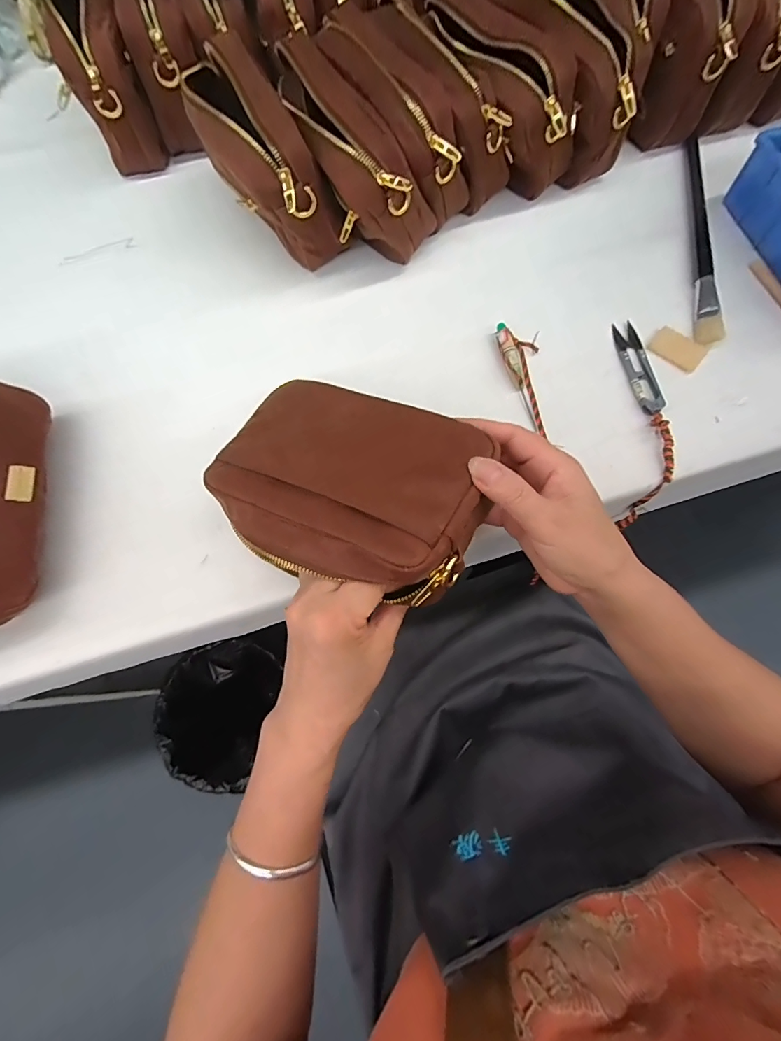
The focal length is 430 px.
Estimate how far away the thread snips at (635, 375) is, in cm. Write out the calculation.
Endpoints: (615, 324), (651, 417)
Real size: about 8.9 cm
Apparent size = sqrt((651 - 615)^2 + (417 - 324)^2) = 100 px
Depth = focal length * real size / apparent size = 430 * 8.9 / 100 = 38.3 cm
